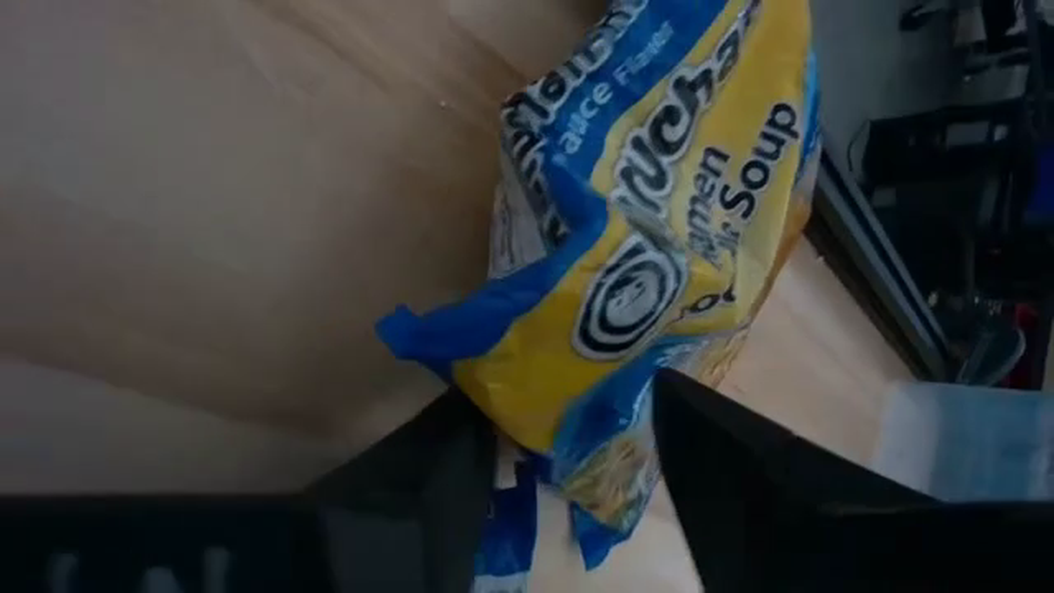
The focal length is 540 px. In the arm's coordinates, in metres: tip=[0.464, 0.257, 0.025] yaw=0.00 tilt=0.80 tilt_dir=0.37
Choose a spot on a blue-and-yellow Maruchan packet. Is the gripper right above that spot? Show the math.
Blue-and-yellow Maruchan packet: at (643, 280)
Going straight down, the gripper lands at: (580, 394)
Error right in the picture ≈ -0.015 m, after correcting for the viewing angle (in raw pixels, the point is right of the landing spot)
Error up in the picture ≈ 0.024 m
Picture right, in the arm's axes = (cos(yaw), sin(yaw)) = (cos(0.00), sin(0.00)) = (1.000, 0.000)
Picture up, in the arm's axes = (-sin(yaw), cos(yaw)) = (0.000, 1.000)
Move = error right · picture right + error up · picture up = -0.015 · (1.000, 0.000) + 0.024 · (0.000, 1.000) = (-0.015, 0.024) m
New position = tip + move = (0.464, 0.257) + (-0.015, 0.024) = (0.449, 0.281) m
Distance to move = √((-0.015)² + 0.024²) = 0.028 m
Lined up (within 0.02 m)? 0.028 ≥ 0.02, so no
